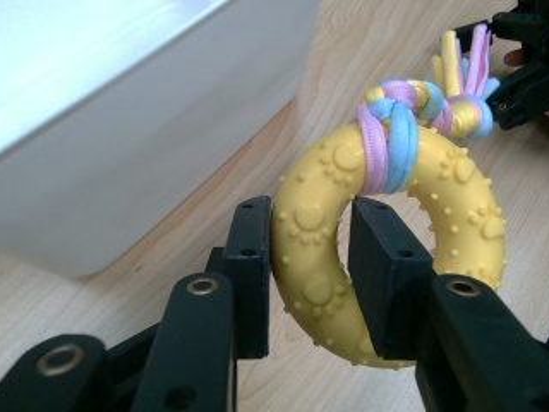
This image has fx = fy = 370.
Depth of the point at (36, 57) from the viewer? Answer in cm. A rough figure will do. ~29 cm
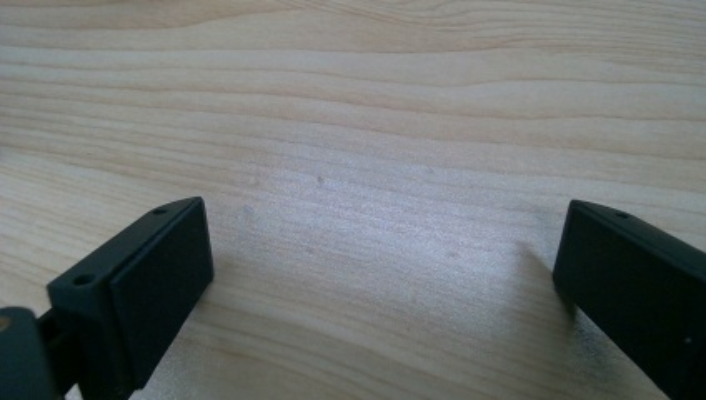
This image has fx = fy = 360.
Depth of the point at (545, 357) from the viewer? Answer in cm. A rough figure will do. ~9 cm
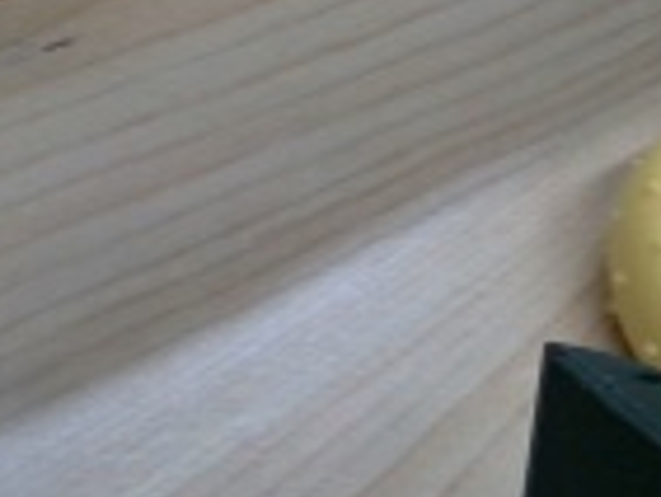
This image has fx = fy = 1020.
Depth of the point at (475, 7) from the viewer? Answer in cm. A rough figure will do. ~21 cm
